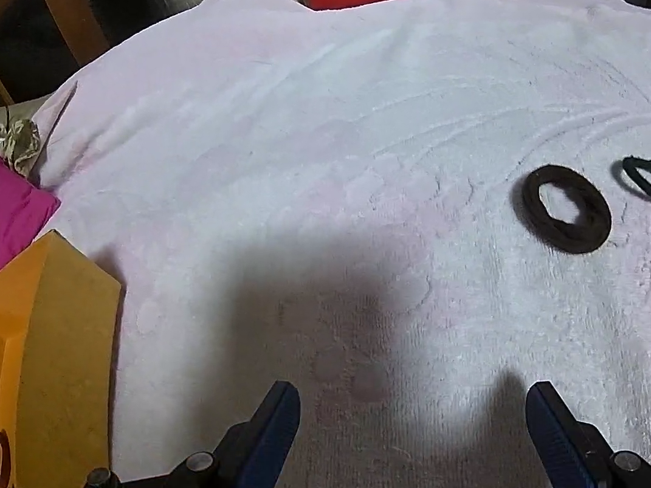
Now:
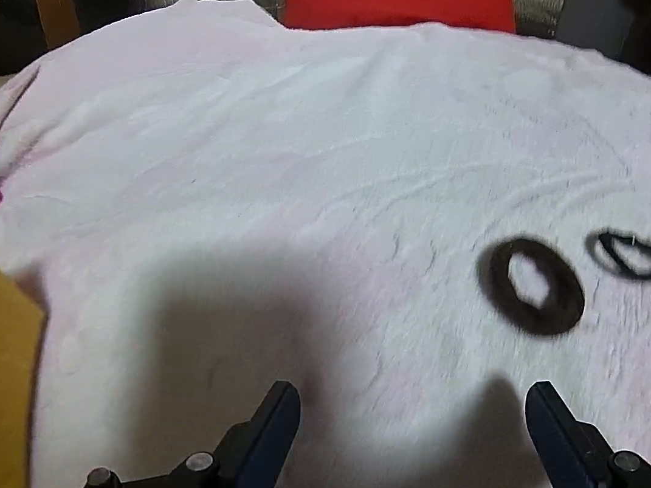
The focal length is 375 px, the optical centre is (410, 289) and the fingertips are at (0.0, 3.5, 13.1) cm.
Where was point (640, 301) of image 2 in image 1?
out of view
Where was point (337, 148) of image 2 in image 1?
[377, 111]
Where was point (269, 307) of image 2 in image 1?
[329, 253]
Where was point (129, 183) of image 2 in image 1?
[189, 167]
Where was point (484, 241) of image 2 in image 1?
[516, 174]
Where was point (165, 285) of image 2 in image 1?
[233, 247]
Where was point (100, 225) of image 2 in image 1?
[167, 207]
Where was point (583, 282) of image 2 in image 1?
[611, 204]
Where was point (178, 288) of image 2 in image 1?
[245, 249]
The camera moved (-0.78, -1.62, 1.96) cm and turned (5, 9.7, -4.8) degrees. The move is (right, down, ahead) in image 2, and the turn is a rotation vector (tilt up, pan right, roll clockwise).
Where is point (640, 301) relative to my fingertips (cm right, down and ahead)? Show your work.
Match in image 1: out of view, so can't triangulate
Depth by eye ≈ 16.1 cm
Right of the camera ≈ 11.5 cm
Down from the camera ≈ 0.6 cm
From the fingertips = (right, down, depth) - fingertips = (11.5, 0.6, 16.1) - (0.0, 3.5, 13.1) = (11.5, -2.9, 3.0) cm
Would closing now pinch that exact spot? no
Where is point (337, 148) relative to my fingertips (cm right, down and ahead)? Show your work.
Match in image 1: (377, 111)
Lens distortion: too large to triangulate
Depth by eye ≈ 21.4 cm
Right of the camera ≈ -4.4 cm
Down from the camera ≈ -8.6 cm
From the fingertips = (right, down, depth) - fingertips = (-4.4, -8.6, 21.4) - (0.0, 3.5, 13.1) = (-4.4, -12.1, 8.3) cm
Would closing now pinch that exact spot? no
